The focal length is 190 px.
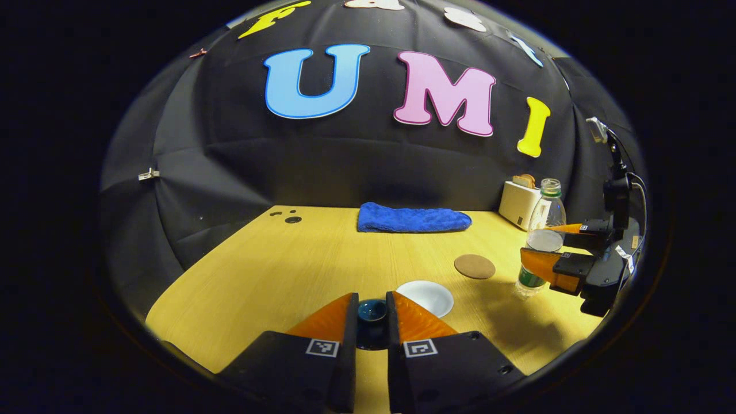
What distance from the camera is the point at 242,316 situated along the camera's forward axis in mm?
173

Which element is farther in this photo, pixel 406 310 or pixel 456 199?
pixel 456 199

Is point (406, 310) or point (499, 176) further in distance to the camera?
point (499, 176)

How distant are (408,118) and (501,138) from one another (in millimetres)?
360

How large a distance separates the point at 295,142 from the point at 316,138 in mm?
73

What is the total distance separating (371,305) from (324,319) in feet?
0.130

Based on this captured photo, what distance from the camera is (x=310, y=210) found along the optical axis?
64.7cm

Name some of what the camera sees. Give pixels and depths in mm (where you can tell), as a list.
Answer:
- folded towel (413, 218): 565 mm
- coaster (474, 267): 316 mm
- toaster (518, 202): 487 mm
- teacup lid (372, 311): 112 mm
- water bottle (540, 241)
- tabletop (276, 270): 300 mm

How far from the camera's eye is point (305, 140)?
511 millimetres

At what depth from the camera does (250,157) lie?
0.522m

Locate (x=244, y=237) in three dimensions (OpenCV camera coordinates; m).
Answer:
(-0.339, 0.087, 0.413)

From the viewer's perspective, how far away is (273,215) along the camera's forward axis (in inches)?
22.90

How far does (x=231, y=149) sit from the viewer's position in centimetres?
48.9

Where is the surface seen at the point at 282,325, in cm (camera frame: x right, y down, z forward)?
(-11.5, 17.7, 17.8)

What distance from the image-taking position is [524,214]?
45.4cm

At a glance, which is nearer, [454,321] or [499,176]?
[454,321]

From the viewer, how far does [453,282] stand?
0.920 ft

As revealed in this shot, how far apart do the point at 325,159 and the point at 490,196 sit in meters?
0.642
